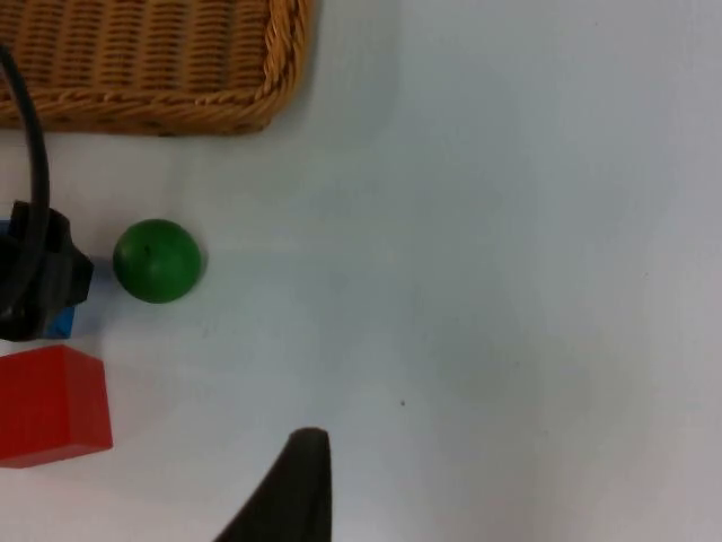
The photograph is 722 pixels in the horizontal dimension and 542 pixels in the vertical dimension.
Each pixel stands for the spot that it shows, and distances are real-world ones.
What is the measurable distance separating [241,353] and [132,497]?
3.55 inches

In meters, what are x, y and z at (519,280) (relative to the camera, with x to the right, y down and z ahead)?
(0.088, -0.006, 0.379)

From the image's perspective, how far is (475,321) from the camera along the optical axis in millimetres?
374

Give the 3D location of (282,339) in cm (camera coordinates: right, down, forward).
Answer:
(-4.2, 2.6, 37.5)

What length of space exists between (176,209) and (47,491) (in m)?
0.166

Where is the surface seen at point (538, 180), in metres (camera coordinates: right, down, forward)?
(0.103, -0.064, 0.396)

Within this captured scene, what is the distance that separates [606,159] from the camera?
0.398 m

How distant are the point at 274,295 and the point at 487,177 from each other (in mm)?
140

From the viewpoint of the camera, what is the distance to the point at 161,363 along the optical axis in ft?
1.226

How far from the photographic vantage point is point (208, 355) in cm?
37.4

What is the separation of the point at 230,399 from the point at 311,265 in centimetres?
8.5

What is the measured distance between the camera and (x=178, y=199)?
1.318ft

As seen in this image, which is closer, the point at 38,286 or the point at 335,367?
the point at 38,286

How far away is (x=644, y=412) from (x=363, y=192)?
19.2 centimetres

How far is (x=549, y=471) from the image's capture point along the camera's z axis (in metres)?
0.349

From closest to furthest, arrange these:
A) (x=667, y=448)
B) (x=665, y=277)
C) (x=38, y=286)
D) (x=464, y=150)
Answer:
(x=38, y=286) → (x=667, y=448) → (x=665, y=277) → (x=464, y=150)

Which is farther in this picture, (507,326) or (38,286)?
(507,326)

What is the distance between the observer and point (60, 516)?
353 mm

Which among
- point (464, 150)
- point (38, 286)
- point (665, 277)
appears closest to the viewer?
point (38, 286)

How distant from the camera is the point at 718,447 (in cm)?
35.0

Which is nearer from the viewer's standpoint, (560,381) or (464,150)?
(560,381)

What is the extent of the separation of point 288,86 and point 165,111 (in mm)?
62

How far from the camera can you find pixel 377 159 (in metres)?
0.404
